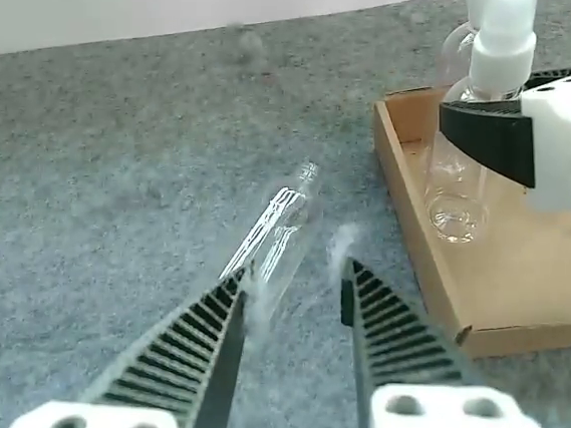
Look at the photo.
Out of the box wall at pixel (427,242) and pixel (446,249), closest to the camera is the box wall at pixel (427,242).
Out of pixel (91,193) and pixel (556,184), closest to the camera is pixel (556,184).
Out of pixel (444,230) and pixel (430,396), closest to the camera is pixel (430,396).
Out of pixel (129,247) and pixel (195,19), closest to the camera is pixel (129,247).
